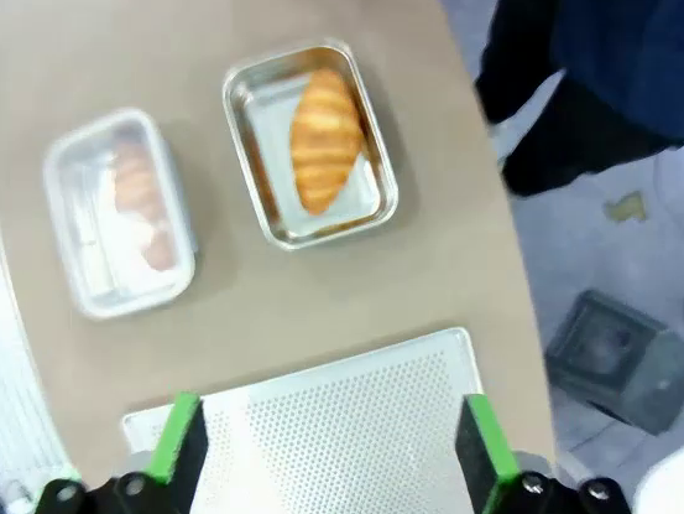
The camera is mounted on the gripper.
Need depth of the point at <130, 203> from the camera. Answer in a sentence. Its depth is about 407 mm.
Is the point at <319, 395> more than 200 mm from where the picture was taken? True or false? True.
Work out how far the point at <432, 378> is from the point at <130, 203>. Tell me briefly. Straight line: 363 mm.
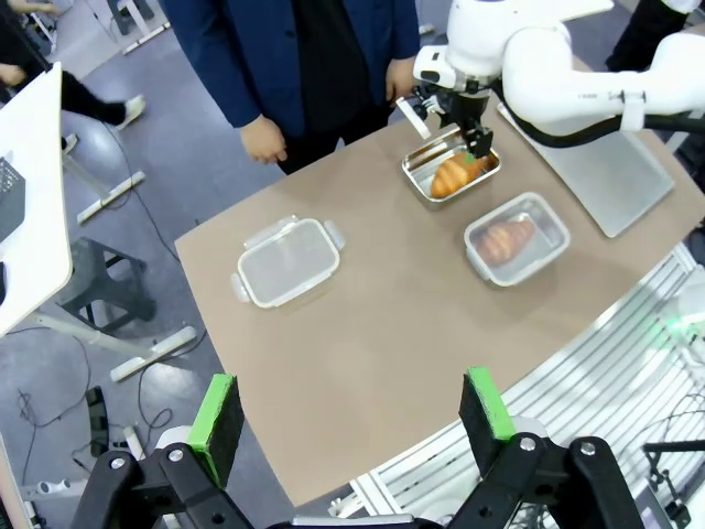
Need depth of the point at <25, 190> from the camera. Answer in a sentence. Its depth is about 959 mm.
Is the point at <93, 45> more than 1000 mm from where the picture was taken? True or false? True.
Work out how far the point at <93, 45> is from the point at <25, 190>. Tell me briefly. Straight line: 2867 mm.
